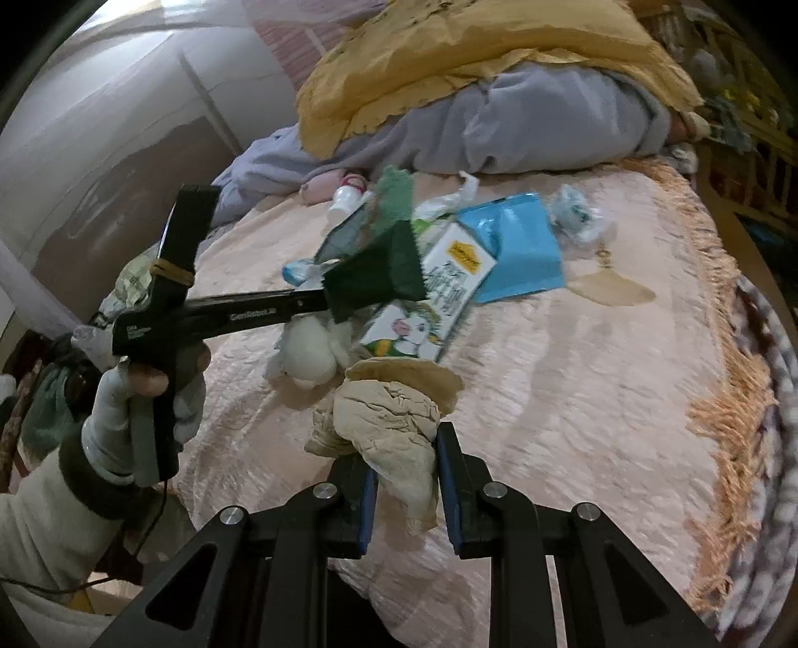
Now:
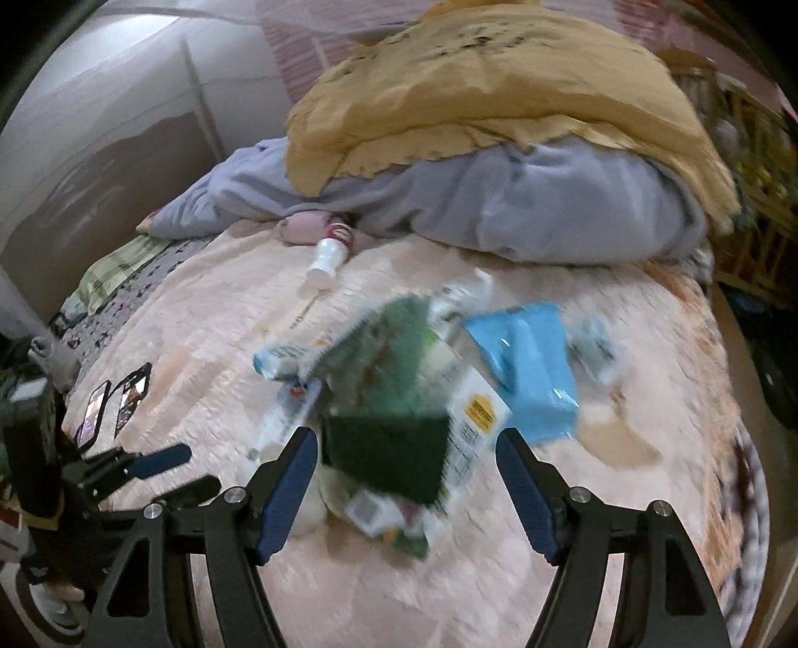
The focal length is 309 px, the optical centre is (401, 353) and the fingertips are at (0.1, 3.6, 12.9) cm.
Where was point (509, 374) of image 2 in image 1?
[496, 243]
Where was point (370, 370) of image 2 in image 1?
[365, 229]
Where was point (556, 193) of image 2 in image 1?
[517, 104]
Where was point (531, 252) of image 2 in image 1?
[509, 158]
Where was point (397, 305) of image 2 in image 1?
[384, 178]
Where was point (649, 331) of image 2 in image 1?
[628, 204]
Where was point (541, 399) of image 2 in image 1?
[524, 253]
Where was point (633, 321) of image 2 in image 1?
[611, 198]
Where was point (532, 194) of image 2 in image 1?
[497, 109]
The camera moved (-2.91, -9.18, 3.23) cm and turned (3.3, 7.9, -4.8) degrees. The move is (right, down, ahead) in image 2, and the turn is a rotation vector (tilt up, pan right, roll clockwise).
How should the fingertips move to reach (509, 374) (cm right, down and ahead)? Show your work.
Match in image 1: (496, 243)
Lens distortion: too large to triangulate
Estimated depth ≈ 22.7 cm
Right of the camera ≈ 8.3 cm
Down from the camera ≈ 1.6 cm
Offset = (right, down, depth) - fingertips = (8.3, 1.6, 22.7) - (0.1, 3.6, 12.9) = (8.2, -2.0, 9.8) cm
Between the fingers? no
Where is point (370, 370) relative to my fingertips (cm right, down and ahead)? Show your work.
Match in image 1: (365, 229)
Lens distortion: too large to triangulate
Estimated depth ≈ 18.0 cm
Right of the camera = (x - centre x) · depth / focal length = (370 - 401) · 18.0 / 309 = -1.8 cm
Down from the camera = (y - centre y) · depth / focal length = (370 - 353) · 18.0 / 309 = 1.0 cm
Offset = (right, down, depth) - fingertips = (-1.8, 1.0, 18.0) - (0.1, 3.6, 12.9) = (-1.9, -2.6, 5.1) cm
Between the fingers? no
